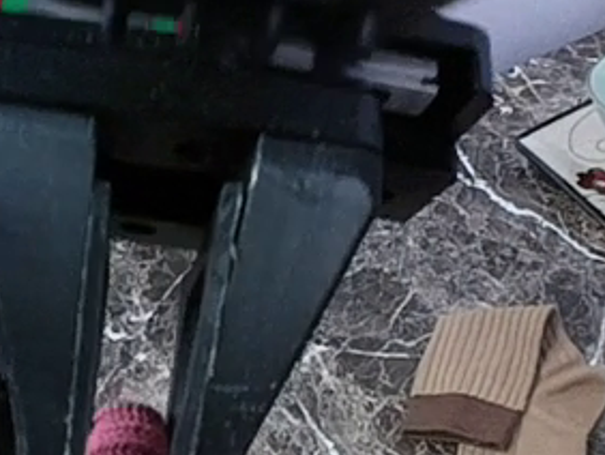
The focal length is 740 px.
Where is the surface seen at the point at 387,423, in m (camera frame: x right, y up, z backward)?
(0.053, -0.117, -0.430)

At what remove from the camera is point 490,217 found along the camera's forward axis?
54.8 centimetres

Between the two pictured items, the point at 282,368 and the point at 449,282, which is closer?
the point at 282,368

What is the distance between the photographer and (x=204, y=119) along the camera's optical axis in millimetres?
102

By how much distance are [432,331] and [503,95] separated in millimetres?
295

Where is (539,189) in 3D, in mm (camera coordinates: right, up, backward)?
(187, 28, -558)

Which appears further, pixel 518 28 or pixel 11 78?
pixel 518 28

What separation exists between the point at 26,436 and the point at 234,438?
3.0 cm

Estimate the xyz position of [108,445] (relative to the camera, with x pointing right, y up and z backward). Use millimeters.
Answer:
(-32, -37, -116)

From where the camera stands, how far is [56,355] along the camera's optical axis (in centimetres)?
9.5

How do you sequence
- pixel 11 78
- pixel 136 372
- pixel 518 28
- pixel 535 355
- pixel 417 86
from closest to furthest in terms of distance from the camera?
pixel 11 78 < pixel 417 86 < pixel 535 355 < pixel 136 372 < pixel 518 28

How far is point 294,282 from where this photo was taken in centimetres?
10.4

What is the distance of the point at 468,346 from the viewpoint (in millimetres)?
445

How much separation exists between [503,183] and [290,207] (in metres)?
0.50

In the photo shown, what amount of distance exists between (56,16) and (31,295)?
0.04 metres

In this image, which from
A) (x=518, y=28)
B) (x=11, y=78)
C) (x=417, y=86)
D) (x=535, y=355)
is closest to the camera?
(x=11, y=78)

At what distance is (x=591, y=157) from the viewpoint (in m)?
0.56

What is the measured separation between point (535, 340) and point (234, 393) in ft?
1.19

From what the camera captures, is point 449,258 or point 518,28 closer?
point 449,258

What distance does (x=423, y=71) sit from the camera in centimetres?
11.8

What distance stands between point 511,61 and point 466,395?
45.3 centimetres

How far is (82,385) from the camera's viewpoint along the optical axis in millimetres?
97

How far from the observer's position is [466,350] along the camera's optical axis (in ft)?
1.46
